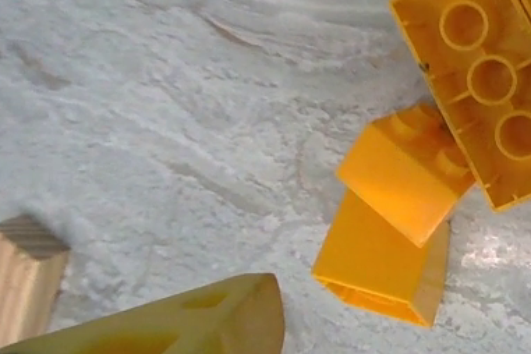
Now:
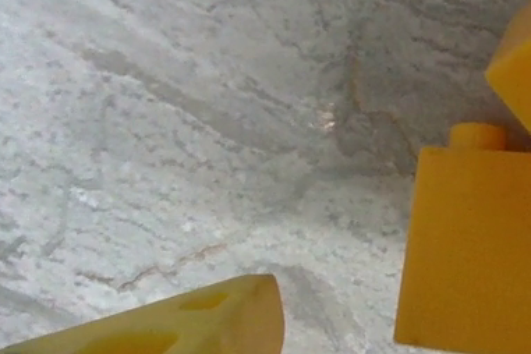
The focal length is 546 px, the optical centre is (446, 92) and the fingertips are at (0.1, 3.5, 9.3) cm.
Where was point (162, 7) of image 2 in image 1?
[209, 139]
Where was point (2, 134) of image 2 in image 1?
[120, 215]
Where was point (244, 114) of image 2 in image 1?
[247, 194]
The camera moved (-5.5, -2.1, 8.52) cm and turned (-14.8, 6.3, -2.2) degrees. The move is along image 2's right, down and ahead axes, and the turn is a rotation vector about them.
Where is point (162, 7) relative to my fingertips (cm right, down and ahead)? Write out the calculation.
Match in image 1: (209, 139)
Lens distortion: small
With the camera's turn undone = (209, 139) rotated by (14.8, -6.3, 2.2) degrees = (131, -16)
Parallax in x = 131 - 162 = -31 px
Pixels from centre = 131 - 446 = -315 px
Depth = (focal length * move right - pixels from centre * move ahead) / parallax = (546 * (-5.5) - (-315) * 8.52) / (-31) = (-3003 - (-2683.8)) / (-31) = -319.2 / (-31) = 10.3 cm
Right of the camera = (x - centre x) * depth / focal length = (162 - 446) * 10.3 / 546 = -5.4 cm
Down from the camera = (y - centre y) * depth / focal length = (7 - 92) * 10.3 / 546 = -1.6 cm
Offset = (right, down, depth) - fingertips = (-5.4, -1.6, 10.3) - (0.1, 3.5, 9.3) = (-5.5, -5.1, 1.0) cm
Is that point where the fingertips would close? no
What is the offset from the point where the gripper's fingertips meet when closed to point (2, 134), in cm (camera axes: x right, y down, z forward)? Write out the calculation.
Match in image 1: (120, 215)
Lens distortion: small
With the camera's turn undone = (120, 215) rotated by (14.8, -6.3, 2.2) degrees = (39, 61)
Parallax in y = 61 - 134 = -73 px
Pixels from centre = 61 - 92 = -31 px
Depth = (focal length * move down - pixels from centre * move ahead) / parallax = (546 * (-2.1) - (-31) * 8.52) / (-73) = (-1146.6 - (-264.12)) / (-73) = -882.48 / (-73) = 12.1 cm
Right of the camera: about -10.0 cm
Down from the camera: about 0.9 cm
Offset = (right, down, depth) - fingertips = (-10.0, 0.9, 12.1) - (0.1, 3.5, 9.3) = (-10.1, -2.6, 2.8) cm
Is that point where the fingertips would close? no
